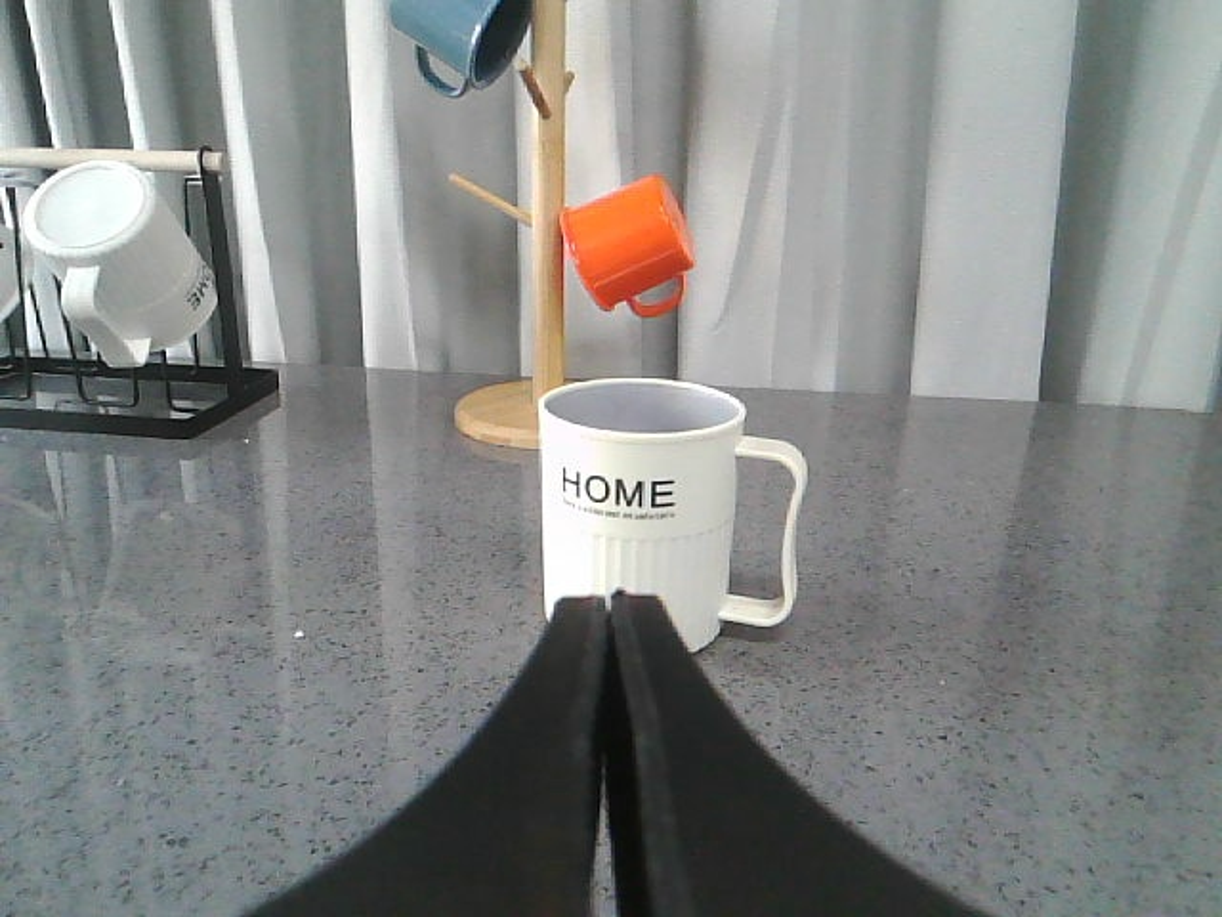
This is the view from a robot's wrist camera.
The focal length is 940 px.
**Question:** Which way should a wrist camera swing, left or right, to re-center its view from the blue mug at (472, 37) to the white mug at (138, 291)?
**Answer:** Left.

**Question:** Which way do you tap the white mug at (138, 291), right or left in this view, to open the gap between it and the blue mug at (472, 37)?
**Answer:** Left.

